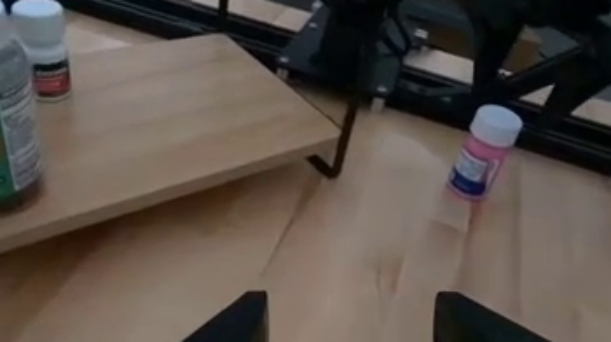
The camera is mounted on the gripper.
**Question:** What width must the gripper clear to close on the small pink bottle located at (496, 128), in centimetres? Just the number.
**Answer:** 3.5

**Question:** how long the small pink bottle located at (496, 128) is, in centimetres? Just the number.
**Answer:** 8.3

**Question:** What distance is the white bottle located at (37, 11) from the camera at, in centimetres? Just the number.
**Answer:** 38.9

